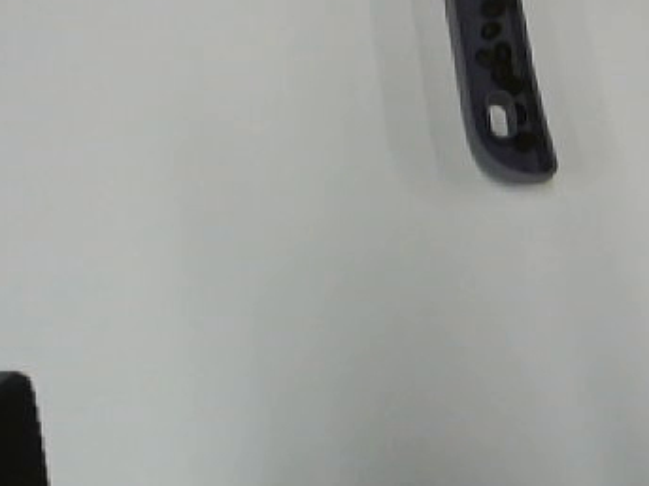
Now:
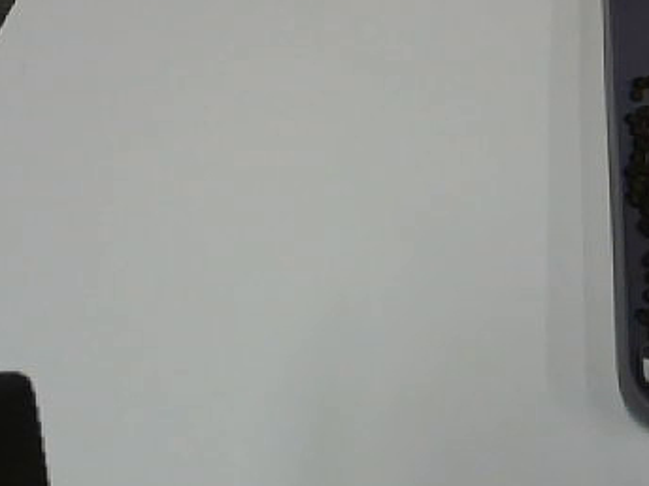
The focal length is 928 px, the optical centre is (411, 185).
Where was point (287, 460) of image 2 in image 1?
[113, 309]
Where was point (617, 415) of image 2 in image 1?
[468, 174]
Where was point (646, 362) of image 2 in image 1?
[492, 111]
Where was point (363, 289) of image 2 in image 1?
[158, 89]
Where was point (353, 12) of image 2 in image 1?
out of view
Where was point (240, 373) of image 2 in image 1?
[34, 222]
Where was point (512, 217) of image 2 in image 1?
out of view
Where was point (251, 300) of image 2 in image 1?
[26, 130]
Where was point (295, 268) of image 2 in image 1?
[70, 79]
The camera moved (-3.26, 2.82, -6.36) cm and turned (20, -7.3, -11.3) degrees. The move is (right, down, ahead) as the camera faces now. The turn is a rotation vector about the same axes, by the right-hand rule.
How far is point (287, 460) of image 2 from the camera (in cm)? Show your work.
Same point in image 1: (113, 309)
Lens distortion: small
Corrected for the turn = (113, 309) rotated by (-20, 7.3, 11.3) degrees = (163, 600)
Shift in y = 600 - 460 = 140 px
Pixels from centre = 600 - 185 = 415 px
Depth = (focal length * move down - pixels from centre * move ahead) / shift = (928 * 2.82 - 415 * (-6.36)) / 140 = (2616.96 - (-2639.4)) / 140 = 5256.36 / 140 = 37.5 cm
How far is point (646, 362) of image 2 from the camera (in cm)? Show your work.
Same point in image 1: (492, 111)
Lens distortion: small
Corrected for the turn = (492, 111) rotated by (-20, 7.3, 11.3) degrees = (599, 473)
Shift in y = 473 - 362 = 111 px
Pixels from centre = 473 - 185 = 288 px
Depth = (focal length * move down - pixels from centre * move ahead) / shift = (928 * 2.82 - 288 * (-6.36)) / 111 = (2616.96 - (-1831.68)) / 111 = 4448.64 / 111 = 40.1 cm
